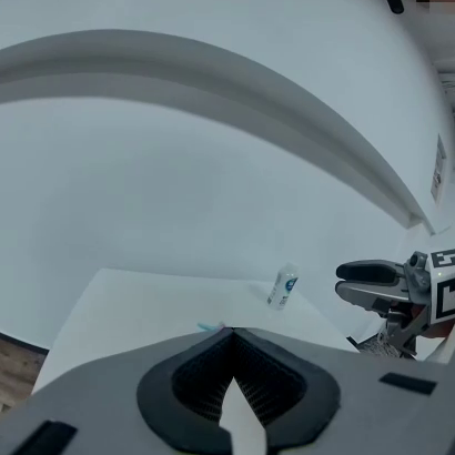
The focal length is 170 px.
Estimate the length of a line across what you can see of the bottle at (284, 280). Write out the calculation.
Actual span: about 17.1 cm
Edges: (272, 308), (292, 264)
Span in pixels = sqrt((292 - 272)^2 + (308 - 264)^2) = 48 px
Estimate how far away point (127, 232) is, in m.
0.556
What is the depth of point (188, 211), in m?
0.595
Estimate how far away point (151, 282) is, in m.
0.534
